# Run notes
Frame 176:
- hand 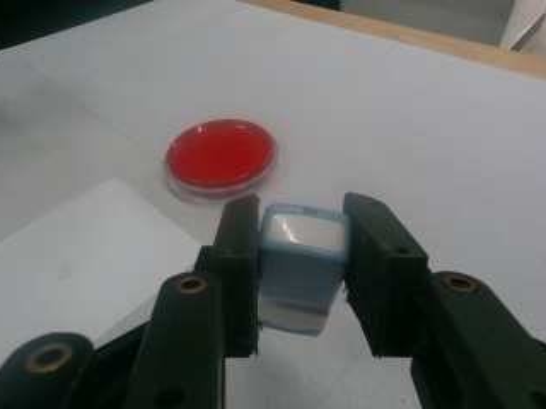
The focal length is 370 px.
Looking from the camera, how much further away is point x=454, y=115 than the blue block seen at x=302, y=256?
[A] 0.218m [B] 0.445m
A
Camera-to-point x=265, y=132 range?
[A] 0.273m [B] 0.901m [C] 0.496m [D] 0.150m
A
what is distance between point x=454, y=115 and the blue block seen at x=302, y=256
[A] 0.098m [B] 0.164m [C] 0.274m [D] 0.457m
C
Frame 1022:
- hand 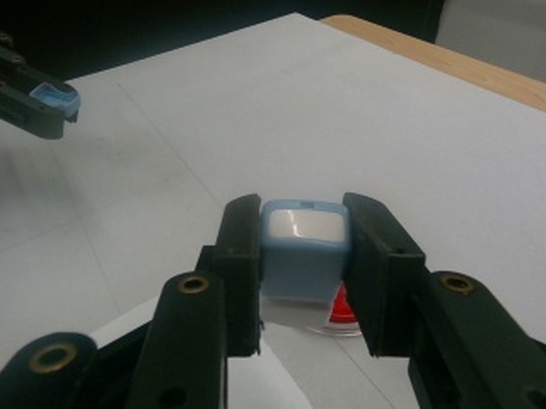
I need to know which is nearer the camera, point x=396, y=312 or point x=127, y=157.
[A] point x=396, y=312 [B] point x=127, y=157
A
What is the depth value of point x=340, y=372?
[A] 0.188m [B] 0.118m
A
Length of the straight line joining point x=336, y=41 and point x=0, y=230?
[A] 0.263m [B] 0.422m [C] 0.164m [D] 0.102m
B
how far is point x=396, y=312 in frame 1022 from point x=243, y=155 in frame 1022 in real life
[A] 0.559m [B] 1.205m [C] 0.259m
C
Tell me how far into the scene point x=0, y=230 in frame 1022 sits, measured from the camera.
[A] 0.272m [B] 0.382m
A
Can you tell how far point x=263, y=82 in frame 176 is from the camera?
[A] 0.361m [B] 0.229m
A
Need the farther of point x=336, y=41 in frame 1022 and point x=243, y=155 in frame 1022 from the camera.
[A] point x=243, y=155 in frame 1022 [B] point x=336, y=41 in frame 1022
B
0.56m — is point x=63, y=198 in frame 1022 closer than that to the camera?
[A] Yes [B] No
A
